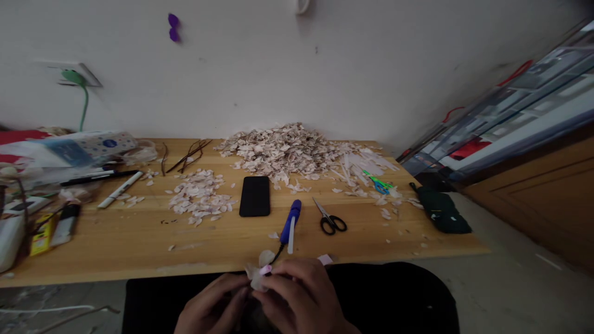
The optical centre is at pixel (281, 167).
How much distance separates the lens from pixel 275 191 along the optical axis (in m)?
0.451

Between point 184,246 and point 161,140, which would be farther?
point 161,140

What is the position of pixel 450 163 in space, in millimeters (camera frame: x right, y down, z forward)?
(1739, -50, 1515)

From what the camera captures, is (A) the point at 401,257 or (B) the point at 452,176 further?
(B) the point at 452,176

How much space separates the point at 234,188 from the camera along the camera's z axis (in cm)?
45.3

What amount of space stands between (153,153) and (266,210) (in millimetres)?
492

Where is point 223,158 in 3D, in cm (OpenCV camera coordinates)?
(-22.1, -4.3, 55.6)

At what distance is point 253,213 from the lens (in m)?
0.379

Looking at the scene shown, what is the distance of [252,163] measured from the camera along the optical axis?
518mm

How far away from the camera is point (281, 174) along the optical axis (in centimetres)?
48.4

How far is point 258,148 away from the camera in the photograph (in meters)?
0.509

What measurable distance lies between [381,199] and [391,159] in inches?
11.04

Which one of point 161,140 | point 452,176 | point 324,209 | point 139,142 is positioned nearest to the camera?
point 324,209

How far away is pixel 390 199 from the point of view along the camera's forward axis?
45.1 centimetres

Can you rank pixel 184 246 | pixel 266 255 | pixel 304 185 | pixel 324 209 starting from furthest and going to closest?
pixel 304 185, pixel 324 209, pixel 184 246, pixel 266 255

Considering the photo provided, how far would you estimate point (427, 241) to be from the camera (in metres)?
0.362

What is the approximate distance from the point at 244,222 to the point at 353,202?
0.315 meters

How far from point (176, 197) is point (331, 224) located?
0.435 meters

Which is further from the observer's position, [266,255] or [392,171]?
[392,171]

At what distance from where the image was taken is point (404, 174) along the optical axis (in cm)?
54.5

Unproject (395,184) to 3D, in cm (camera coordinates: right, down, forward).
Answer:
(39.1, 8.1, 50.5)

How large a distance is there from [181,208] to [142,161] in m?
0.309

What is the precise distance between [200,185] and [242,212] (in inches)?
6.86
